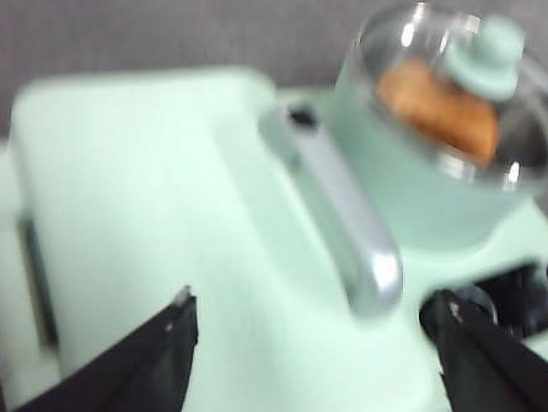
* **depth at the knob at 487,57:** 0.316 meters.
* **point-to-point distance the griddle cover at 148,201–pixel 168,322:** 0.203 meters.
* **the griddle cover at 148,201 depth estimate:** 0.303 meters.
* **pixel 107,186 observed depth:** 0.303 meters.
